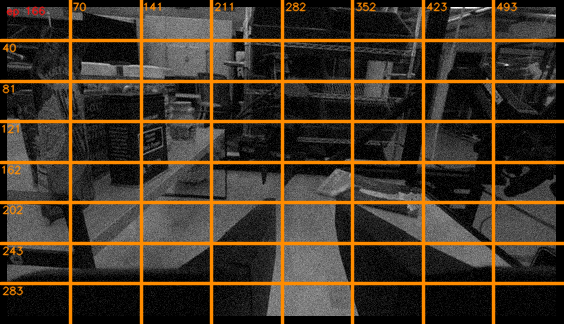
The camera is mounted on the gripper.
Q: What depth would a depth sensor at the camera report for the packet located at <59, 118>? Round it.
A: 7 inches
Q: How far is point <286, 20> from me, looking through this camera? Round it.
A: 70 inches
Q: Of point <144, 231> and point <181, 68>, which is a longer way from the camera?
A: Point <181, 68>
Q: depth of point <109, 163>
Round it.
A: 10 inches
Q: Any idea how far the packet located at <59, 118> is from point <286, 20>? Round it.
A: 72 inches
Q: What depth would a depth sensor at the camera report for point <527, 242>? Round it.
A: 80 inches
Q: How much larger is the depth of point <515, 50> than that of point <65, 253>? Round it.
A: 163 inches
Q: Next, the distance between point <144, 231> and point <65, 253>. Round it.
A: 12 inches
